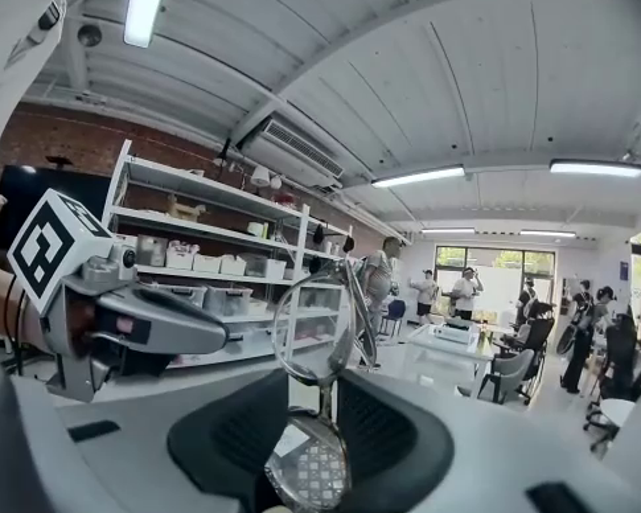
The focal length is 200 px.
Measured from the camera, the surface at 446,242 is 4.8 meters away.
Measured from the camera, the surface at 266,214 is 2.6 meters away.
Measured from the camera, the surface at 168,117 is 1.6 meters away.
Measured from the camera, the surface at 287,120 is 2.0 meters away.
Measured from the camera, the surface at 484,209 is 3.3 meters away.
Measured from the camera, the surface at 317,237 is 2.6 meters away.
